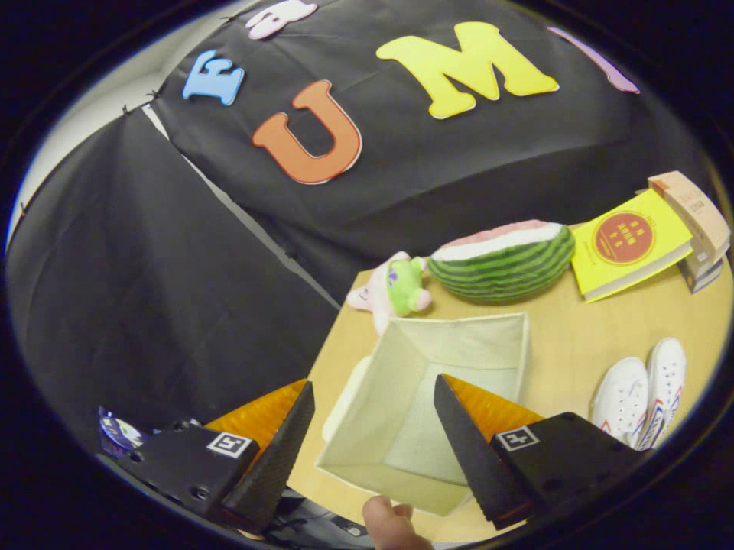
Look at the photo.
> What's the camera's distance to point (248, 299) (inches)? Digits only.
34.6
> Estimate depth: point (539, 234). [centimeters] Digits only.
35.4
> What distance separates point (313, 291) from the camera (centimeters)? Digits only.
105.0
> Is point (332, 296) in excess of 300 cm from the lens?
no
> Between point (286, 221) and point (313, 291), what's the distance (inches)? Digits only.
14.2
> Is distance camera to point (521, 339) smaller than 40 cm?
yes
